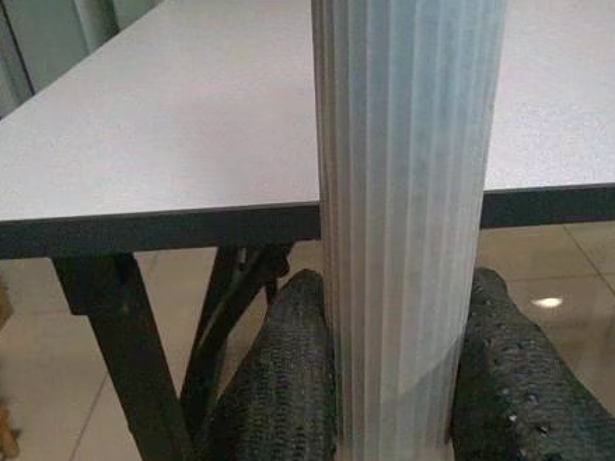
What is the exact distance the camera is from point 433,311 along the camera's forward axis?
2.80 inches

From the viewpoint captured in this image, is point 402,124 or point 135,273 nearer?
point 402,124

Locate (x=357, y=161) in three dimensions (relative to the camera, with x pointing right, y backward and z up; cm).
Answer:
(0.6, -6.5, 0.8)

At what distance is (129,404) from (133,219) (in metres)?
0.17

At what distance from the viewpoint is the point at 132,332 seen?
314 mm

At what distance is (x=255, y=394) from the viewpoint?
0.217ft

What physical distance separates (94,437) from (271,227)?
3.079 feet

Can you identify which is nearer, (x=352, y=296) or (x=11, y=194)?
(x=352, y=296)

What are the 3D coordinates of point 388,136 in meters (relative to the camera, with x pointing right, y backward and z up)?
(0.009, -0.062, 0.010)

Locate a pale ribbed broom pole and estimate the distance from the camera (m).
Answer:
[412,203], 0.065 m

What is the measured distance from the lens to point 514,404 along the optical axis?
0.06 m

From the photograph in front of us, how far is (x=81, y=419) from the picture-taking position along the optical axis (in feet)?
3.42

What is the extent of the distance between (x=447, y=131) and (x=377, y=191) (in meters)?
0.01

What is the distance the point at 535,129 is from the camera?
25.6 centimetres

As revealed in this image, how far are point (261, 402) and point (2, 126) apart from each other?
319mm

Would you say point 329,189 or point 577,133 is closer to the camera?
point 329,189

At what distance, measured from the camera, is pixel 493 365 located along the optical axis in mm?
68

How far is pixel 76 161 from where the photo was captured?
27.0cm
